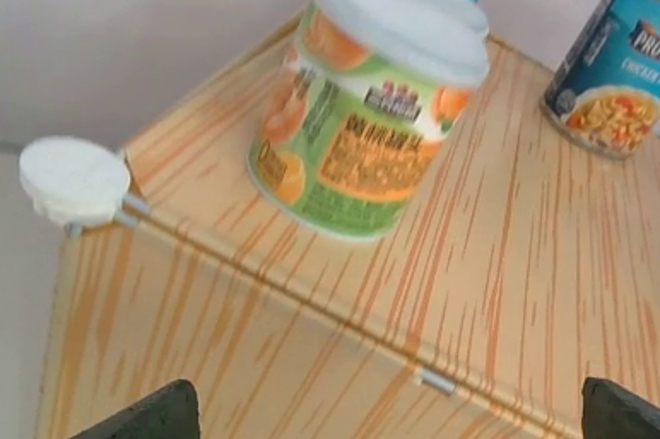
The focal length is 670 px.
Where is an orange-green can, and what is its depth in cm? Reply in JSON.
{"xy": [377, 82], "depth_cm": 24.0}
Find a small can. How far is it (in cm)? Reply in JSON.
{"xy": [654, 29], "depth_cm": 43.0}
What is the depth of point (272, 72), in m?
0.358
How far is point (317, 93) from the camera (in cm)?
25.3
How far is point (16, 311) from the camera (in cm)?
53.9
